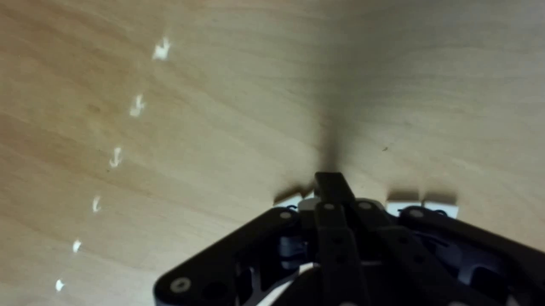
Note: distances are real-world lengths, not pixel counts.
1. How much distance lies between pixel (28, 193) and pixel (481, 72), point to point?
Just about 270 mm.
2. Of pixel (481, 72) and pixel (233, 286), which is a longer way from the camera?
The more distant is pixel (481, 72).
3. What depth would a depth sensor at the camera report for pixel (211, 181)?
Close to 186 mm.
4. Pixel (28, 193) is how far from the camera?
I'd estimate 196 mm.
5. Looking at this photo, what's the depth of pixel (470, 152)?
Around 171 mm.
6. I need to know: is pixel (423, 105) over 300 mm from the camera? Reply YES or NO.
NO
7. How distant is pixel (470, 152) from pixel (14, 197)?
Looks like 274 mm.
